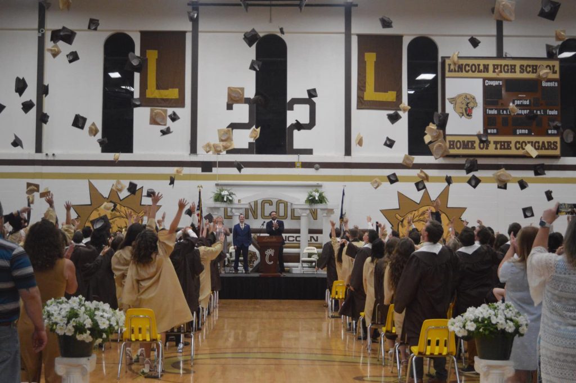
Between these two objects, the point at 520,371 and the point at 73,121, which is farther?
the point at 73,121

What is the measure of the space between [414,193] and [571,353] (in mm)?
15796

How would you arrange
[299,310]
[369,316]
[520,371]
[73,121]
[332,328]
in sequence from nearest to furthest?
1. [520,371]
2. [369,316]
3. [332,328]
4. [299,310]
5. [73,121]

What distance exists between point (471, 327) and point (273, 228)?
1194cm

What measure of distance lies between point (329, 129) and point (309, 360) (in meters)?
12.0

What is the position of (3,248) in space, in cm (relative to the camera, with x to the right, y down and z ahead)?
(-164, 33, 356)

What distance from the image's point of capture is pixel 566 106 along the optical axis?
1973cm

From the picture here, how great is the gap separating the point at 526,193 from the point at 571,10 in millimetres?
6054

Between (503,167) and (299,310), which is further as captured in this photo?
(503,167)

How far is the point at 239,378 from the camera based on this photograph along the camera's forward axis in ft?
23.4

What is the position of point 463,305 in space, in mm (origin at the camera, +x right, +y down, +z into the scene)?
(2048, 1330, 7219)

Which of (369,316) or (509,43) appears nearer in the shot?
(369,316)

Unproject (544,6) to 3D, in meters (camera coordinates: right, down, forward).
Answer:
(6.14, -4.42, 14.81)

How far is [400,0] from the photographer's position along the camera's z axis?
19.7 metres

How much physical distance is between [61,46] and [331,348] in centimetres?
1467

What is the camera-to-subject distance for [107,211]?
62.0 ft

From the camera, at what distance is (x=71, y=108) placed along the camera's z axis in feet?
63.5

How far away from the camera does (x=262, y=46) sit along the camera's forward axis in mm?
19656

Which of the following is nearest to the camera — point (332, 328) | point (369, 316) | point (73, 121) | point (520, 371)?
point (520, 371)

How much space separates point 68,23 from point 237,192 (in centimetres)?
763

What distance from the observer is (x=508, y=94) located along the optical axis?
18.6 meters

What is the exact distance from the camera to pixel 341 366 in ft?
25.9

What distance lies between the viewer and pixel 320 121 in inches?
765
